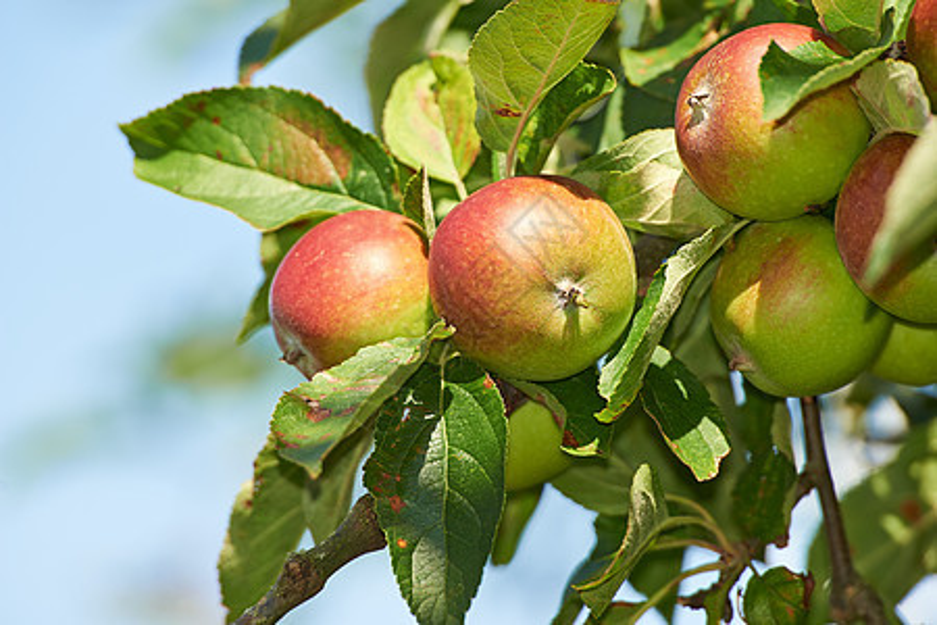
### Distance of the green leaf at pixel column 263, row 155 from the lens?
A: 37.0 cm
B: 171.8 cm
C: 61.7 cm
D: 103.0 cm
C

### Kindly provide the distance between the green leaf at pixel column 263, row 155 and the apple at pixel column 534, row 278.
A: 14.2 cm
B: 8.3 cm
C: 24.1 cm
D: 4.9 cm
A

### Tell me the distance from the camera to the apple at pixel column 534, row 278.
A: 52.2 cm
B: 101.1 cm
A

